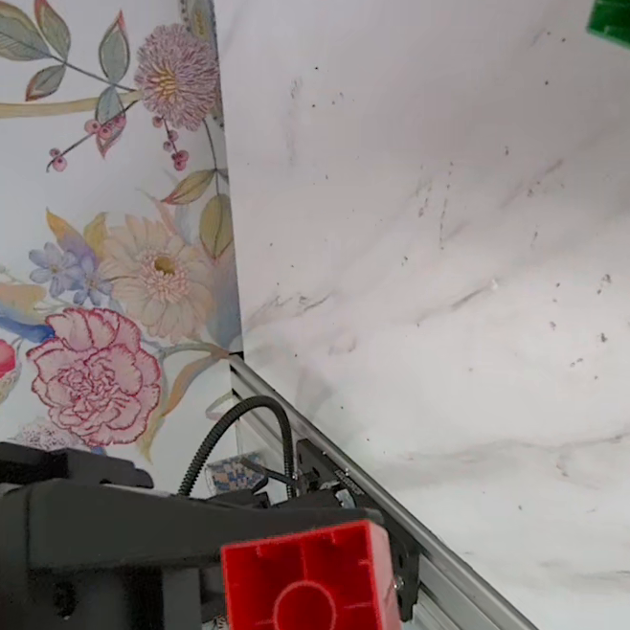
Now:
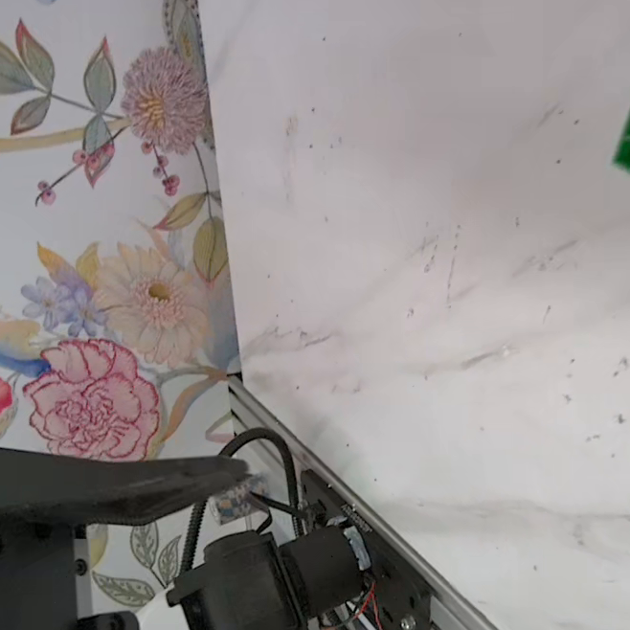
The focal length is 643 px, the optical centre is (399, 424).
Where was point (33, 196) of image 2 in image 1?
[45, 162]
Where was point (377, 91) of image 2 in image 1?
[376, 40]
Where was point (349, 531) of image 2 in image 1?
[341, 494]
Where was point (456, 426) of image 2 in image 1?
[446, 371]
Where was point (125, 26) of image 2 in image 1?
[141, 1]
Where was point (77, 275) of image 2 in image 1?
[84, 243]
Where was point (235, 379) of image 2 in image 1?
[236, 357]
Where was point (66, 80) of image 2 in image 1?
[81, 51]
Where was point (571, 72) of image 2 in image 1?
out of view
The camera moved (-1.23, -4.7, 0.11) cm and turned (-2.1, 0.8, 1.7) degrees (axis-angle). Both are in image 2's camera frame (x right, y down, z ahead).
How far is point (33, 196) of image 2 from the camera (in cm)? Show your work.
Same point in image 1: (45, 162)
Lens distortion: small, but non-square pixels can throw off triangulation
Depth ≈ 58.7 cm
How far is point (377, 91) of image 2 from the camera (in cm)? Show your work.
Same point in image 1: (376, 40)
Lens distortion: small, but non-square pixels can throw off triangulation
Depth ≈ 37.7 cm
